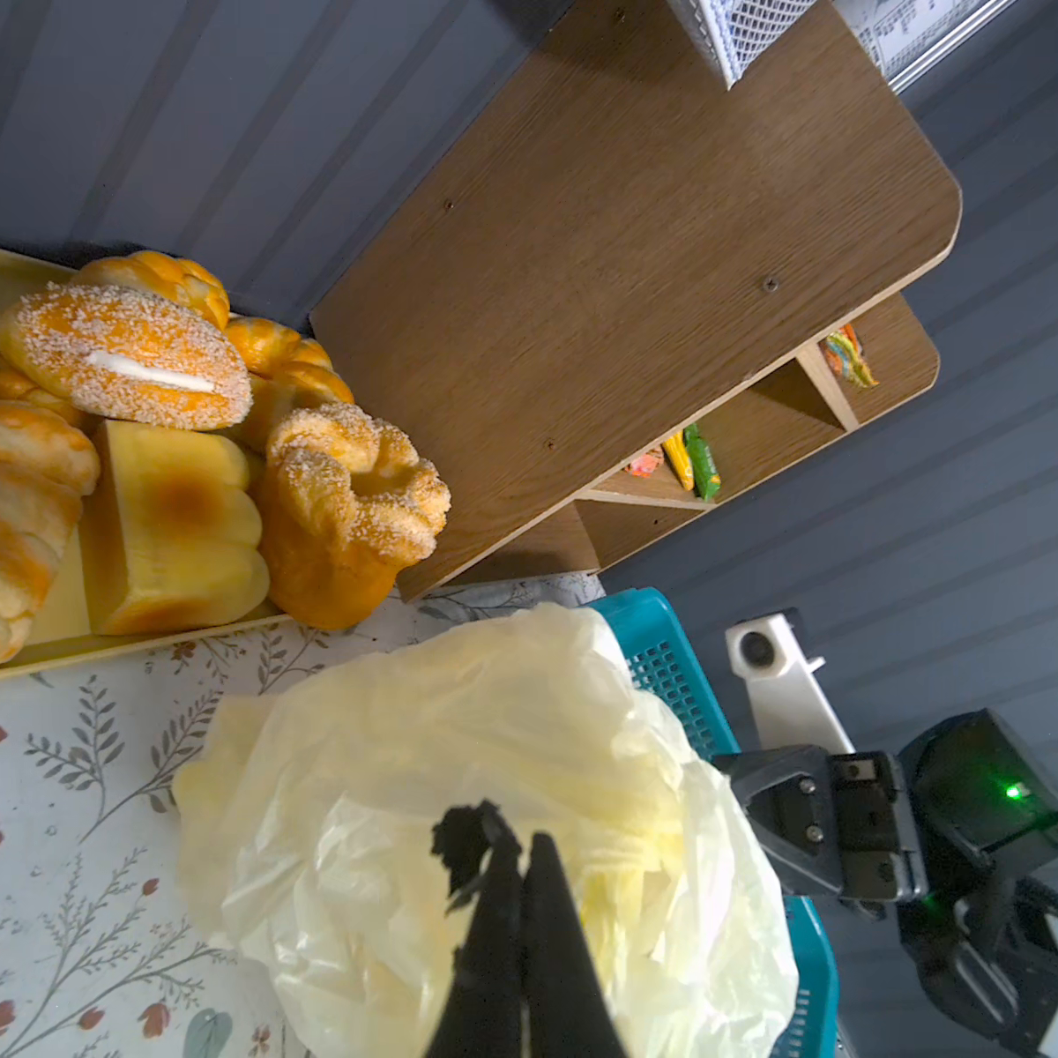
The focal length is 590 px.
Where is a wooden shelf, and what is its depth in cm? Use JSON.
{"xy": [635, 274], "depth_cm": 35.7}
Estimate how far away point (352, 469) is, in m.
0.387
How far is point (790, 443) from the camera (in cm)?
59.7
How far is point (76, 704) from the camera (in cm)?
27.3
